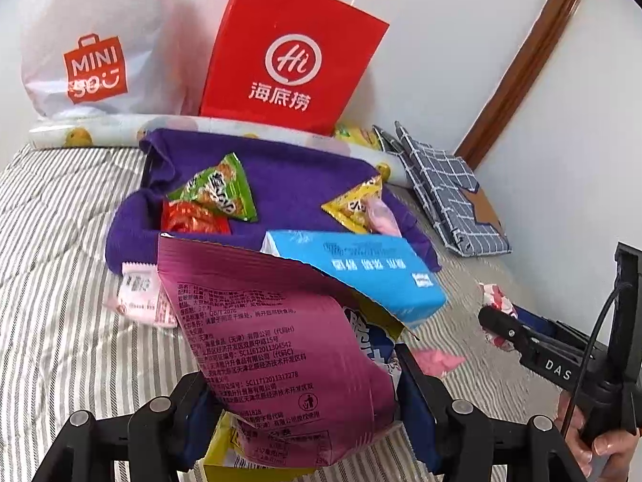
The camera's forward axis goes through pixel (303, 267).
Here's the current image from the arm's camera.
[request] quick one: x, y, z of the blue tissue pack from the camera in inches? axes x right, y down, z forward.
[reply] [1.8, 0.0, 9.0]
